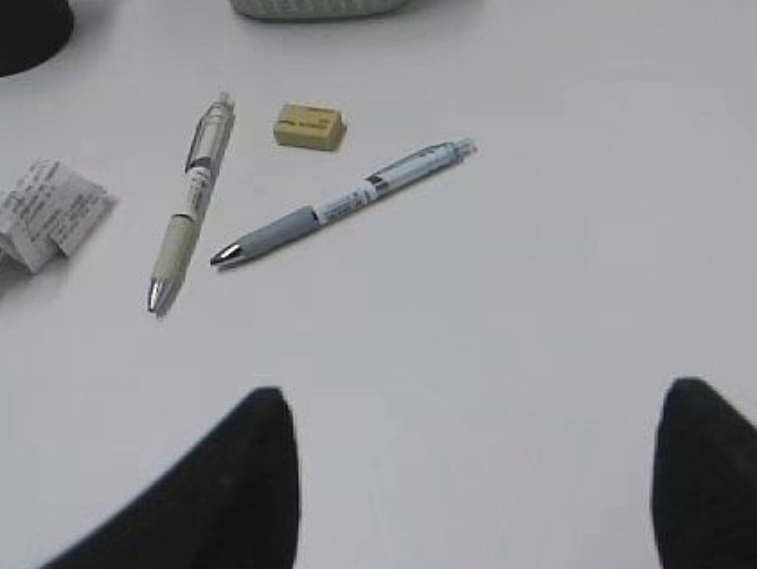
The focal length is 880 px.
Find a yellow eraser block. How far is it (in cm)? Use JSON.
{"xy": [301, 125], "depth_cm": 46.3}
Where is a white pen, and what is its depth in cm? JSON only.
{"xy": [202, 166], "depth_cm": 45.2}
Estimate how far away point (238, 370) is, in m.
0.386
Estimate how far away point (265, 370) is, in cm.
38.5
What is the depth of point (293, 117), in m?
0.467
